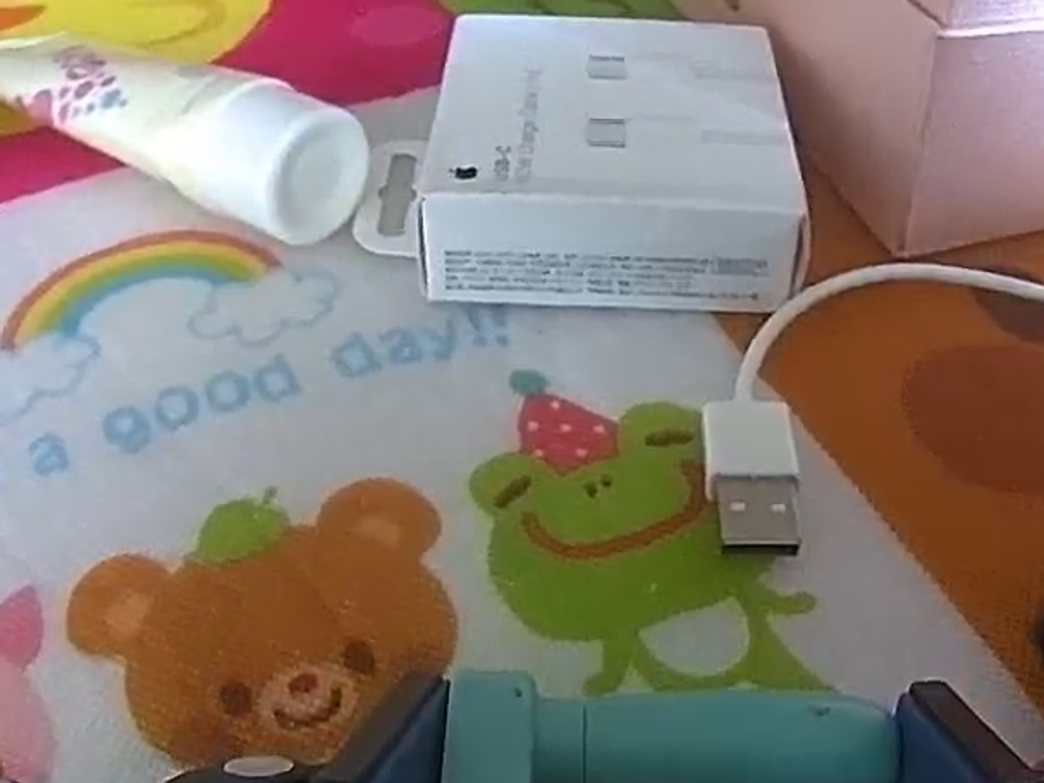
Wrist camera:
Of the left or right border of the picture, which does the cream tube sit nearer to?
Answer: Left.
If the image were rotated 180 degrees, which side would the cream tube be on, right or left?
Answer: Right.
